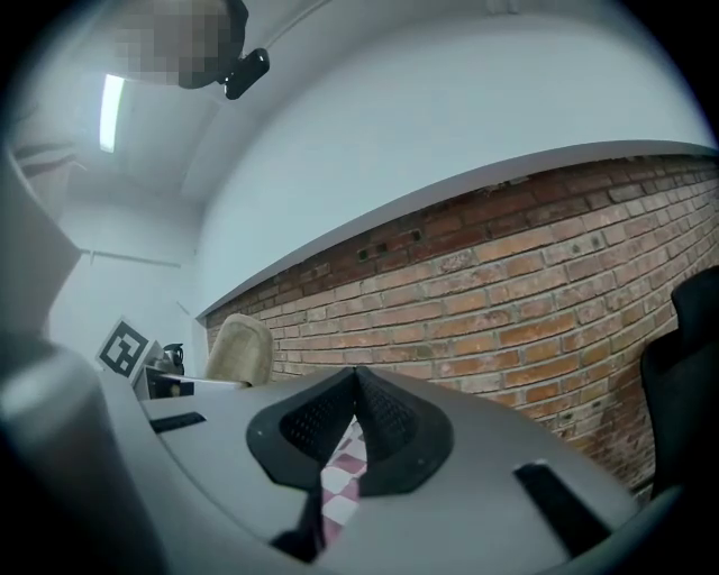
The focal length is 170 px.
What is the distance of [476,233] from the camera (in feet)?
1.359

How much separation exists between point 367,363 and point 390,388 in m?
0.514

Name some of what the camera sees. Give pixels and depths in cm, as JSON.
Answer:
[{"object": "beige chair", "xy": [243, 349], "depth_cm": 17.6}]

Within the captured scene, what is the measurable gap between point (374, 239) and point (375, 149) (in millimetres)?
293

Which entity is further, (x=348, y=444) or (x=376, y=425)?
(x=348, y=444)

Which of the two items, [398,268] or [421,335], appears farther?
[398,268]

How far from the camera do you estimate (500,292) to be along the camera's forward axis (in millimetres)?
373

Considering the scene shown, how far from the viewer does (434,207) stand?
0.481 m

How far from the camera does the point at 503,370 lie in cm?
34.2

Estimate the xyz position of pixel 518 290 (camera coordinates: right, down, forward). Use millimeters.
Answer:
(410, 10, 347)

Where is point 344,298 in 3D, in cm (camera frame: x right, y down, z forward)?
(-6.1, 4.4, 62.3)

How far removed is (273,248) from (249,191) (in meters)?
0.632

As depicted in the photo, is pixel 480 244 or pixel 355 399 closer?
pixel 355 399

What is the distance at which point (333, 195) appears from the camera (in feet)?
1.667

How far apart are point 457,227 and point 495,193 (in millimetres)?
164

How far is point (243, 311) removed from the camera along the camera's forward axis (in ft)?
3.517

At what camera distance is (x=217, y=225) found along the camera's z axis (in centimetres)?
127.9

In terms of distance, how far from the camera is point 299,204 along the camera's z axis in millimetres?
597
